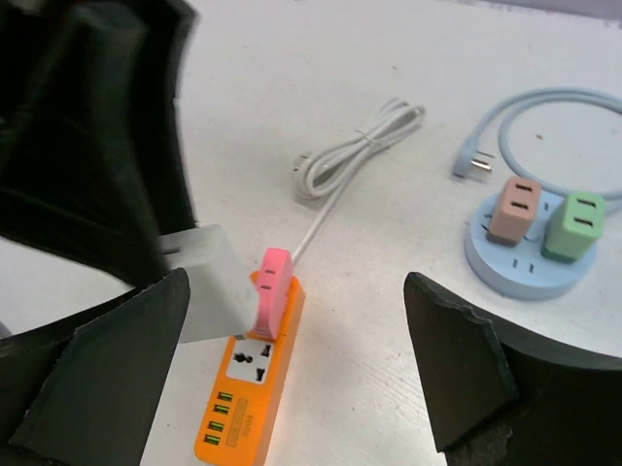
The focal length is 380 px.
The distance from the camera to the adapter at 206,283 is 187 mm.
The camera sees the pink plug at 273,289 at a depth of 281 mm.
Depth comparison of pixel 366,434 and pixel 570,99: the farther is pixel 570,99.
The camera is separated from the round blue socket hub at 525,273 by 312 mm.
